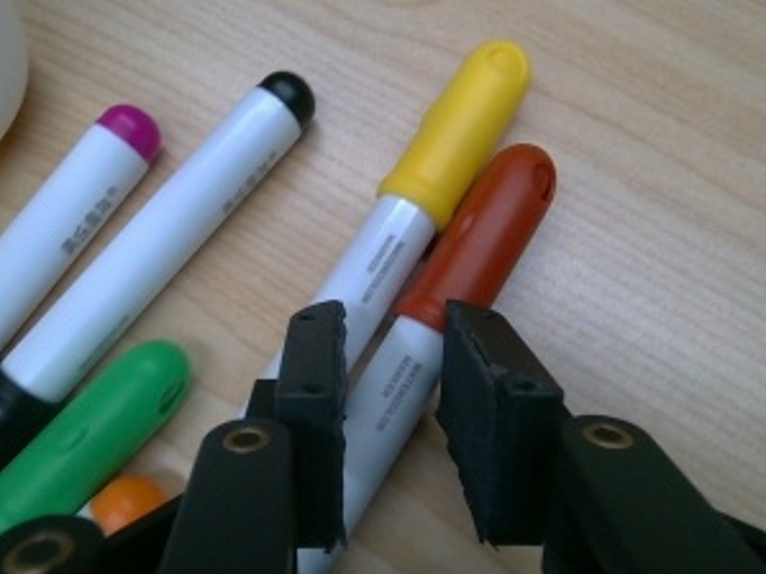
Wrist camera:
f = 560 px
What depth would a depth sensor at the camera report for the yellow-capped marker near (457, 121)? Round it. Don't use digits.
Twelve centimetres.

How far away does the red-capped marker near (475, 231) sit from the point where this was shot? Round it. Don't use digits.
Twelve centimetres.

